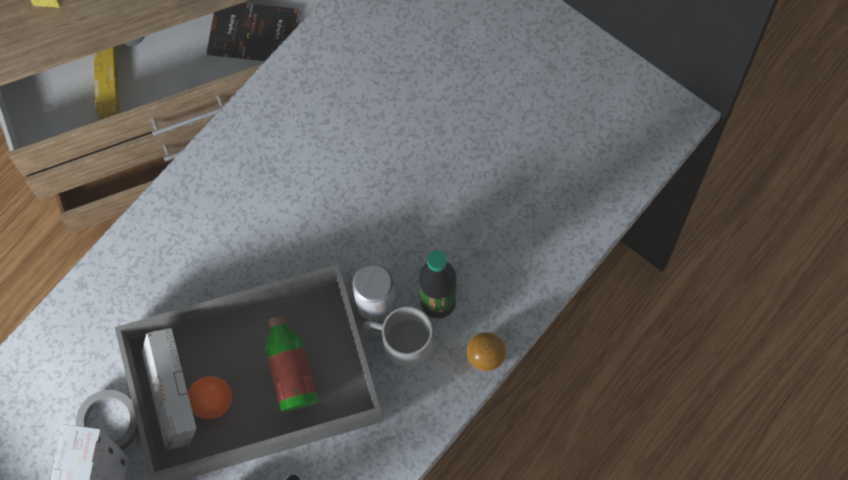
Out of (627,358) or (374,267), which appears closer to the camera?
(374,267)

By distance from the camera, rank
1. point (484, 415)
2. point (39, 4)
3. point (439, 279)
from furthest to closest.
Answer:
point (484, 415) → point (39, 4) → point (439, 279)

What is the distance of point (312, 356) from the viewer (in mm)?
2617

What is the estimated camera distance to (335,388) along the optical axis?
259.8 centimetres

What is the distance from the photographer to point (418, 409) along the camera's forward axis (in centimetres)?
258.8

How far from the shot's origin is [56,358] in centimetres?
262.7

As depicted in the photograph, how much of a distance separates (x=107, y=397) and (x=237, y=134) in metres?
0.514

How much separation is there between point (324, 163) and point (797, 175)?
139.9cm

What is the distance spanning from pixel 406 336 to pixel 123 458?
50.3 cm

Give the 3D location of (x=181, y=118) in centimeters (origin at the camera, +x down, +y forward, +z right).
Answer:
(-24.7, 318.4, -49.2)

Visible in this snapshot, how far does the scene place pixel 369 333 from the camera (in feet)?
8.632

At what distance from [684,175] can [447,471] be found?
2.858ft

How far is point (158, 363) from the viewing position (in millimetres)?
2512

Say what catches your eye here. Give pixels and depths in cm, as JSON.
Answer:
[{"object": "bottle", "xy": [289, 367], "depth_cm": 252.5}, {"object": "mug", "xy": [404, 335], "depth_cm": 262.5}]

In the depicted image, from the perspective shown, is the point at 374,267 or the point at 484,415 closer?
the point at 374,267

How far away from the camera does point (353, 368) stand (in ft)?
8.560

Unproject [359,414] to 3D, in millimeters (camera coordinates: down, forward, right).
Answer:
(279, 2510, -103)

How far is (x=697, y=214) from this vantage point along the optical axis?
3.634m
